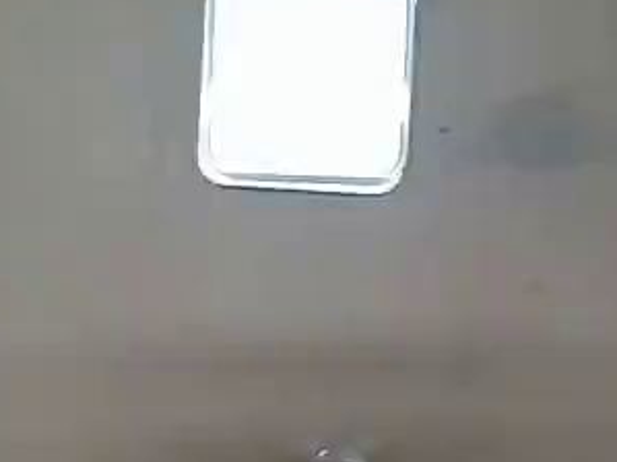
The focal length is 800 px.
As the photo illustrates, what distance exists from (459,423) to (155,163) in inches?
12.10

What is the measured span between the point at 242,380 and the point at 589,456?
0.281m

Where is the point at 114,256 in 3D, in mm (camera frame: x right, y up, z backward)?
(-147, -20, -601)

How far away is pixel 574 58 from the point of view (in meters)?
0.611

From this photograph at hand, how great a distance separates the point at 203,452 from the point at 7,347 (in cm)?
17.2

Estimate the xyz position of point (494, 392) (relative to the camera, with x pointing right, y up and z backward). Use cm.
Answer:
(14.5, -12.7, -61.9)

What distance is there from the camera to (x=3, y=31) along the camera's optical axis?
23.27 inches

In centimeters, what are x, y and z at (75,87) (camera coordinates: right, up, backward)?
(-17.2, 10.5, -59.5)

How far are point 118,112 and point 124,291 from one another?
13.3cm

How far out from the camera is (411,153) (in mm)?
608

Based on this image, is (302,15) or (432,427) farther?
(432,427)

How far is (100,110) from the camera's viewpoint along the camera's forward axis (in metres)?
0.596

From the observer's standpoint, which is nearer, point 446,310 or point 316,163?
point 316,163

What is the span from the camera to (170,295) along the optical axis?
0.604 metres

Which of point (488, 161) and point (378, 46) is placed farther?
point (488, 161)

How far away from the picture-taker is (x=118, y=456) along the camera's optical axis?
607mm

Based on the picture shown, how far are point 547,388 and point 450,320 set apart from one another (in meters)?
0.095

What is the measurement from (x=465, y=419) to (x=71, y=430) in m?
0.309

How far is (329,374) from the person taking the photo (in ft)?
2.008

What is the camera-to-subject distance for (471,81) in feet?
1.994

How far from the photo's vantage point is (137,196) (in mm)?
600
